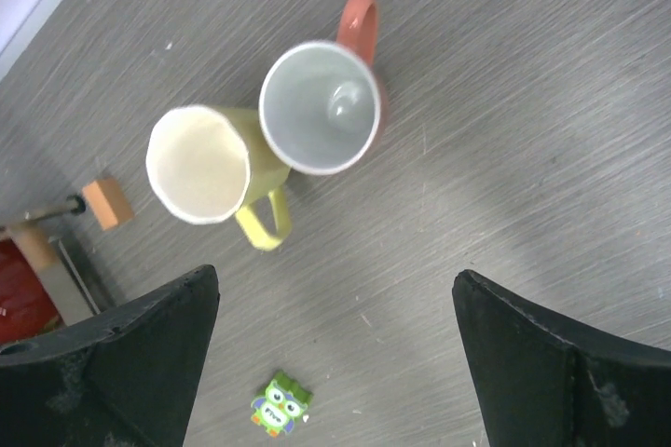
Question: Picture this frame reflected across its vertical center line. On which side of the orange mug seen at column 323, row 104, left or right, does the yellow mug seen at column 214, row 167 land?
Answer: Right.

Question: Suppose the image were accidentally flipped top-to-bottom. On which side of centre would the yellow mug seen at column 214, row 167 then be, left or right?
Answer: Left.

